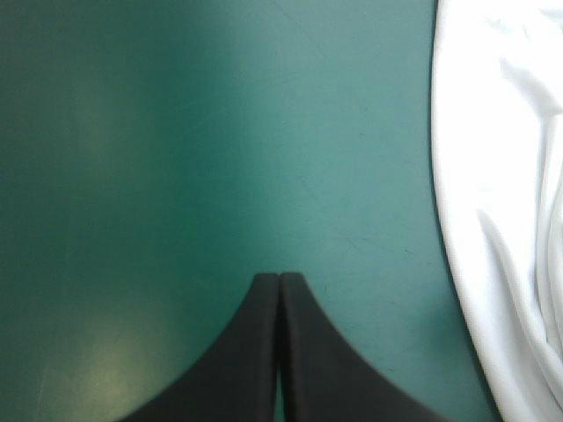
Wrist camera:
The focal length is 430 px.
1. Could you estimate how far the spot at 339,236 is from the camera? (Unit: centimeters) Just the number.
34.9
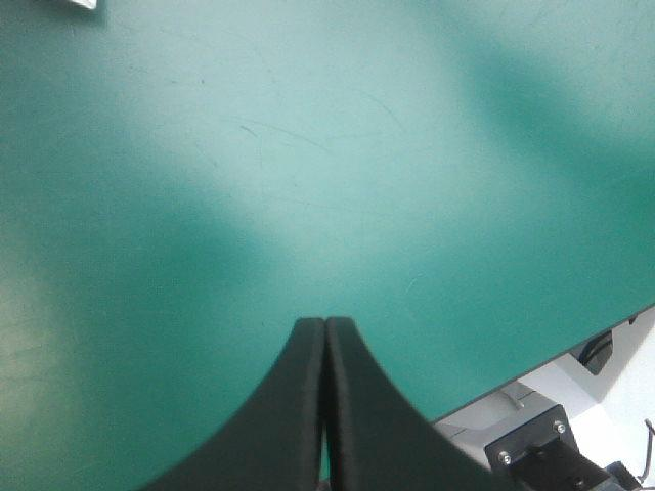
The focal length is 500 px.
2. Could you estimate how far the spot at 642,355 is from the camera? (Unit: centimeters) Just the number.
44.1
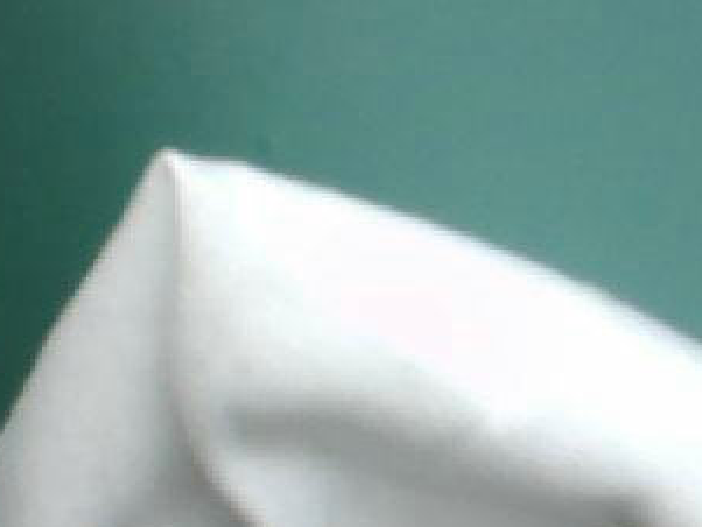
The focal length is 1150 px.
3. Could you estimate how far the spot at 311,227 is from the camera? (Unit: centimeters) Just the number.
10.9
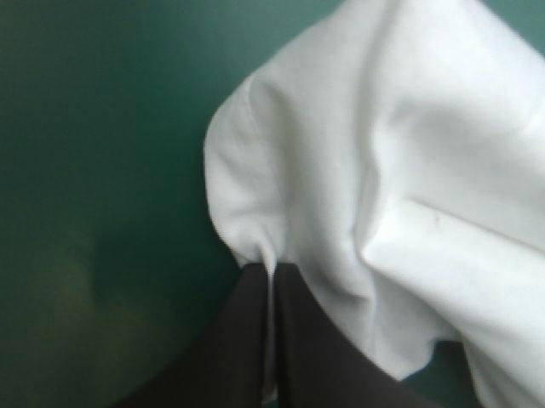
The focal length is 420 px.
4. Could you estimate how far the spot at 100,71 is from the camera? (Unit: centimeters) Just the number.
11.6
